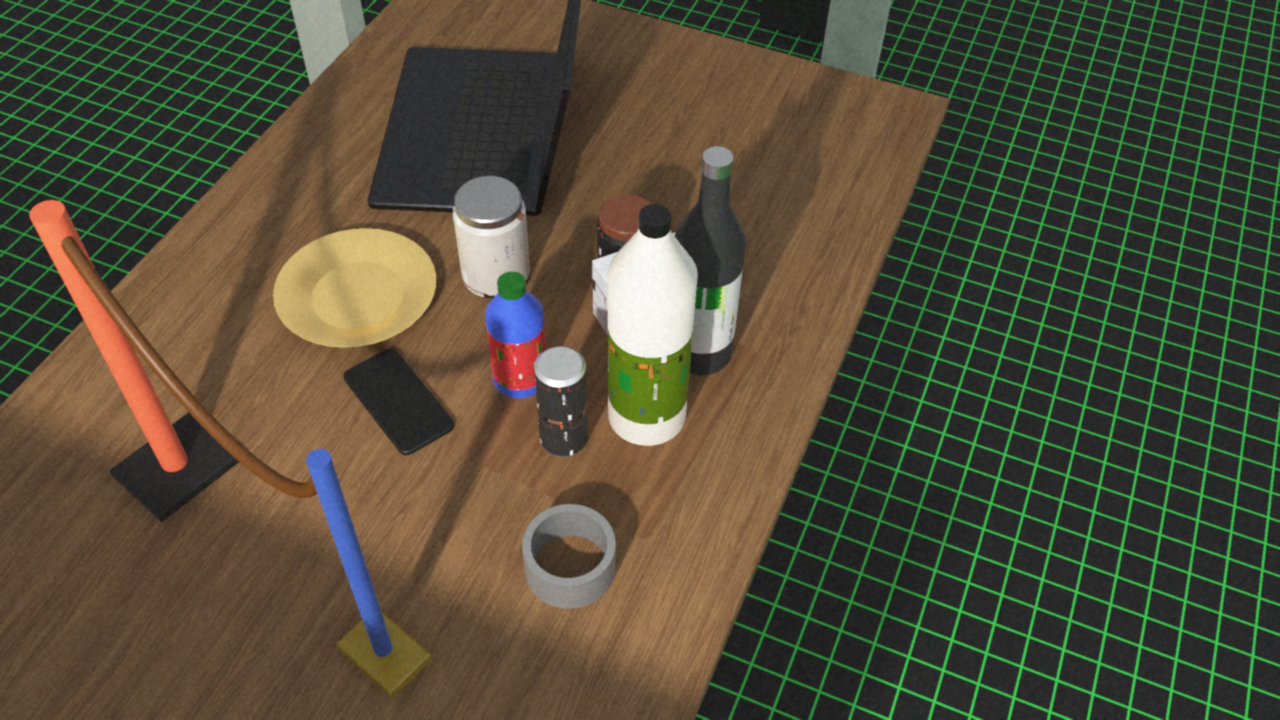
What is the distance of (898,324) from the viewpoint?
242.1cm

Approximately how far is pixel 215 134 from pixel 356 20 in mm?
545

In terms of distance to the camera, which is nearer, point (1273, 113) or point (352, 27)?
point (352, 27)

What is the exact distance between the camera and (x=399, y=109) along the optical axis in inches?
64.92

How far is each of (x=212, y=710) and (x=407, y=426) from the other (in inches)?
13.99

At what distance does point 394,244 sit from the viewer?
148.1cm

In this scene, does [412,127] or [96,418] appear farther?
[412,127]

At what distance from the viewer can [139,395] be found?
1.163 meters

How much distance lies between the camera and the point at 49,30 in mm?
2978

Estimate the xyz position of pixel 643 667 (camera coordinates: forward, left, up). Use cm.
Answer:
(115.3, -0.3, -29.9)

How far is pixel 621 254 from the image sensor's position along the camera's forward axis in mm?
1143

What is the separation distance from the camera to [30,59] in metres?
2.904

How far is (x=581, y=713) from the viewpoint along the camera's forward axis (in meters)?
1.122

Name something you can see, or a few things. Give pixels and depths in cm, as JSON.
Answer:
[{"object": "laptop", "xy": [474, 123], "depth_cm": 163.2}, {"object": "jar", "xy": [490, 233], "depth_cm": 135.8}]

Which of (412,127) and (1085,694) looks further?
(1085,694)

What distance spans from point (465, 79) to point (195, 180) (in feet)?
3.970

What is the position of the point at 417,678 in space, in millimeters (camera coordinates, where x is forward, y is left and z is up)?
(1141, 214, -306)

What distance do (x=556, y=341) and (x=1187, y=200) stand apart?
1864mm
